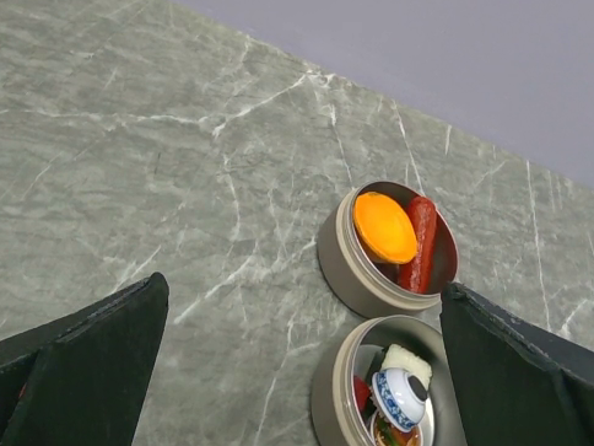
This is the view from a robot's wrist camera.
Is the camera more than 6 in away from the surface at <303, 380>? yep
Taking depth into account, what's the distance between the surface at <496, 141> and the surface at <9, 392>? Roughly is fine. 27 in
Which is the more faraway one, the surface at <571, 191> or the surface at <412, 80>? the surface at <571, 191>
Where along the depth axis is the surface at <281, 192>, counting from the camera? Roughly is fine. 17 in
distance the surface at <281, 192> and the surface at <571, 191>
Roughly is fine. 20 in
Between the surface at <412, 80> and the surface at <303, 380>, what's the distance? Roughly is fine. 16 in
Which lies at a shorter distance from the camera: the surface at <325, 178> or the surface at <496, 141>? the surface at <325, 178>
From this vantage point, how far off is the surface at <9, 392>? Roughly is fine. 3 in
